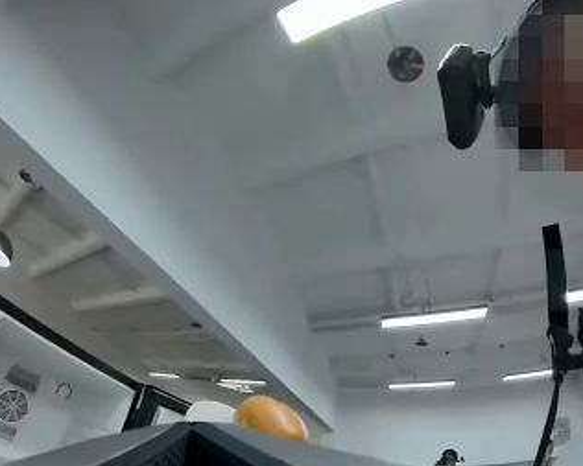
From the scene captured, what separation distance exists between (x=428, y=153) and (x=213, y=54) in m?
2.614

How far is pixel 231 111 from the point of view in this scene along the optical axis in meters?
3.130

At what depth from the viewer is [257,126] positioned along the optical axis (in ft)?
10.705

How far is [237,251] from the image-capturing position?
11.135ft

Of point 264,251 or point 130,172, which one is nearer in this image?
point 130,172

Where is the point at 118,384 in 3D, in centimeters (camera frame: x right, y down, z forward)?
(-44.1, 40.0, 56.4)

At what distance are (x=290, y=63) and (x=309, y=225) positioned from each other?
7.094 feet

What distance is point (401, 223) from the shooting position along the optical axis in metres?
4.101

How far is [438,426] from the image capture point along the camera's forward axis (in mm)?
5745

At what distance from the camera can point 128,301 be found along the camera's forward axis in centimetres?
444.6

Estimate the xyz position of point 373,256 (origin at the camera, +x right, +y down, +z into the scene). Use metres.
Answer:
(1.281, 0.347, 4.507)

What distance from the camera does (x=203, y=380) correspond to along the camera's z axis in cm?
599.0

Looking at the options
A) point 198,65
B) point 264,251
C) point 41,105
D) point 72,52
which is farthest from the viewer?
point 264,251

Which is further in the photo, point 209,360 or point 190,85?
point 209,360

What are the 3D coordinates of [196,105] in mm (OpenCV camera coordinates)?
(-1003, -1511, 3049)

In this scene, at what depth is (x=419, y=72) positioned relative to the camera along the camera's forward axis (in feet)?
5.831

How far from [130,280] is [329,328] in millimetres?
4008

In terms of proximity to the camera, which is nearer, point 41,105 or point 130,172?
point 41,105

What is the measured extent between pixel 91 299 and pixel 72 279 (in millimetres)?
620

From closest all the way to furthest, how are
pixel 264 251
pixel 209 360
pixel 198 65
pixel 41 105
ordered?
pixel 41 105 → pixel 198 65 → pixel 264 251 → pixel 209 360

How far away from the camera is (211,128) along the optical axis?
10.659 ft

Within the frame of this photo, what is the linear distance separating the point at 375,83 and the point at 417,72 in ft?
4.201

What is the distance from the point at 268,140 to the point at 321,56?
1.106 m
